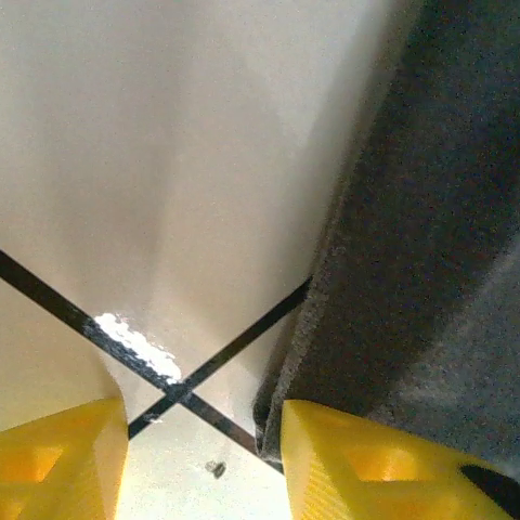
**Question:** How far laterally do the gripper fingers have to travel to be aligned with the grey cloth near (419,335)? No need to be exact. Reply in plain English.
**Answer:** To line the gripper up with the grey cloth near (419,335), it needs to move 0.05m to the right.

